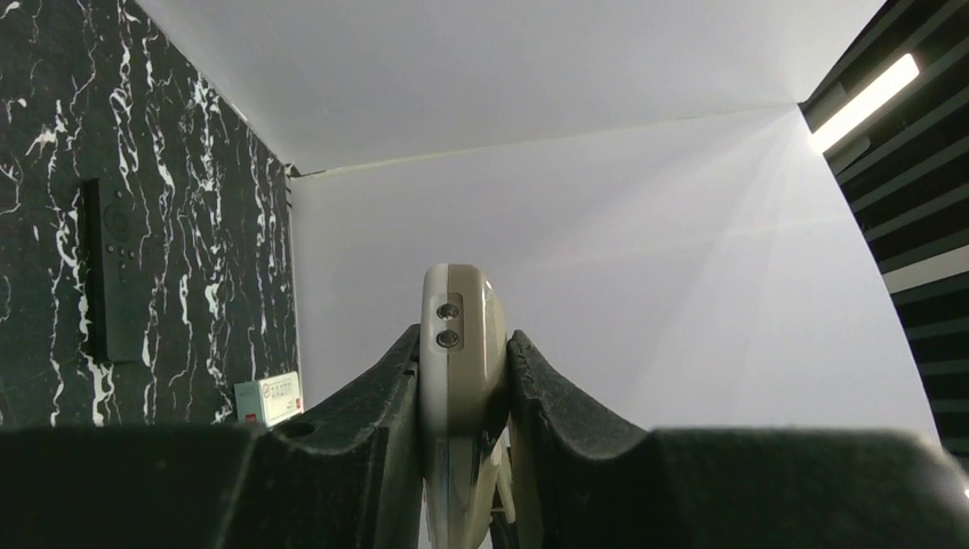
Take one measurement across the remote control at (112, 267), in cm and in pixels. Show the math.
True size ≈ 14.9 cm
Endpoints: (108, 182), (118, 361)
Size in pixels = √((118 - 108)² + (361 - 182)²) = 179 px
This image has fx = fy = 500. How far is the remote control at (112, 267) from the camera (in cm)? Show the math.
Distance = focal length · true size / size in pixels = 500 · 14.9 / 179 = 41.6 cm
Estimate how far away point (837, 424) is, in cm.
75.3
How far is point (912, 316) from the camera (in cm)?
219.2
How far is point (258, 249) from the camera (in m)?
0.696
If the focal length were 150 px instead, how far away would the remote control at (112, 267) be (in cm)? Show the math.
Distance = focal length · true size / size in pixels = 150 · 14.9 / 179 = 12.5 cm
